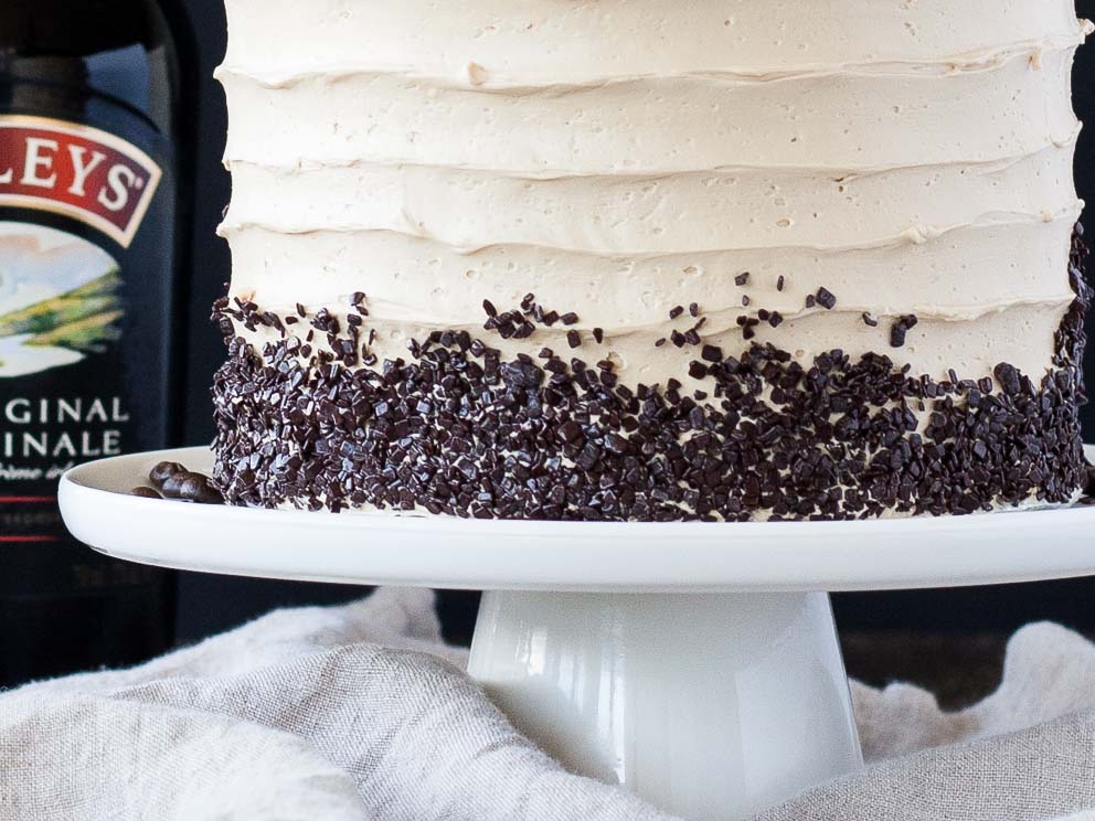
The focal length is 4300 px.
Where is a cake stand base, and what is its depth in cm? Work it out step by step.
Location: (677, 691)
Endpoints: (470, 651), (856, 726)
Size in pixels = √((856 − 470)² + (726 − 651)²) = 393 px
Real size ≈ 7.4 cm
Distance = focal length × real size / size in pixels = 4300 × 7.4 / 393 = 81.0 cm
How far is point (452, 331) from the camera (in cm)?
78.0
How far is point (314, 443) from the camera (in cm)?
79.3
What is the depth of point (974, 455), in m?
0.784
